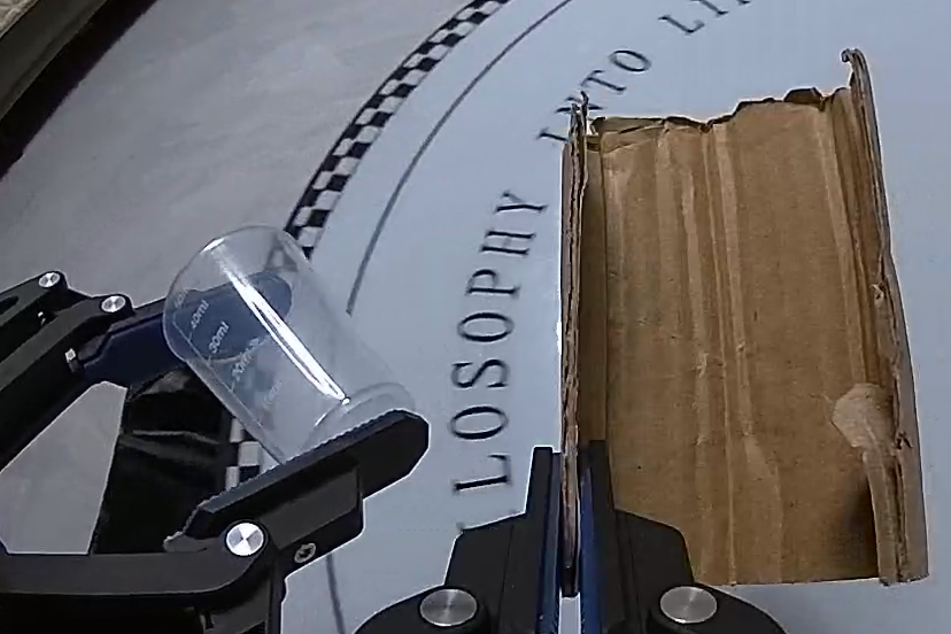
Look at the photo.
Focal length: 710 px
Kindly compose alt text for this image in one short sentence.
Two robotic grippers hold a clear measuring cup and a piece of brown cardboard over a pale surface with printed lettering.
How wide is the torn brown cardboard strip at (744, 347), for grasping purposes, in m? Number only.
0.059
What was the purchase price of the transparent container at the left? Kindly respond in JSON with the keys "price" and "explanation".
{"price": null, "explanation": "The purchase price of the container cannot be determined from the photo."}
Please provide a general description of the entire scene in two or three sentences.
Two black mechanical grippers with dark blue inner pads are working above a pale surface decorated with printed lettering and a curved black-and-white checkered border. The gripper at the left holds a clear measuring cup marked in millilitres, while the one at the bottom centre grips the edge of a piece of brown cardboard with a ragged top edge and raised sides.
